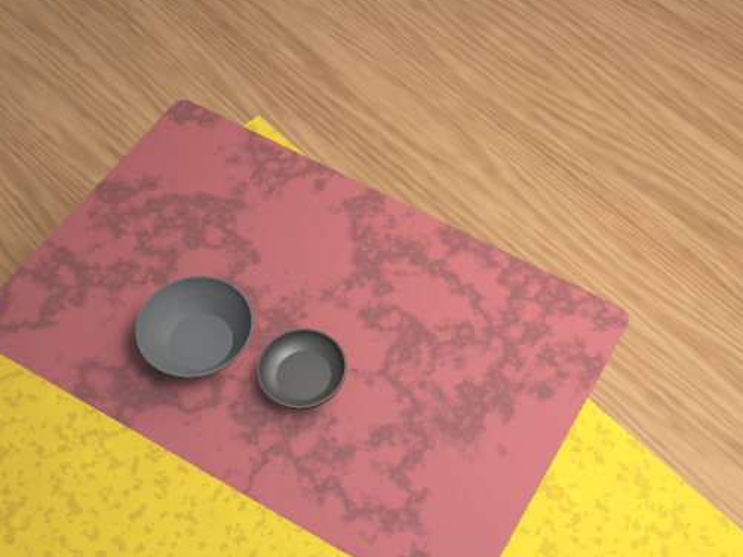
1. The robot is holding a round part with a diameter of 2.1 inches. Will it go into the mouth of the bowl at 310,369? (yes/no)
Yes
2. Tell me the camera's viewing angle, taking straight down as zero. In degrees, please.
32
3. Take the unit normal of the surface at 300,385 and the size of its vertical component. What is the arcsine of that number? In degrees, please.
90
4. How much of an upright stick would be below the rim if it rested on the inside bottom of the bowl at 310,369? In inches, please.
0.7
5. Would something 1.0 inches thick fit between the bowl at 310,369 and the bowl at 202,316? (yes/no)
No
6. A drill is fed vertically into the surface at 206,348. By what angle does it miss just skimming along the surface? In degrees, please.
90
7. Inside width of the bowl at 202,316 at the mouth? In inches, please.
4.3
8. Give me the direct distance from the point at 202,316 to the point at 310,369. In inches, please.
5.1
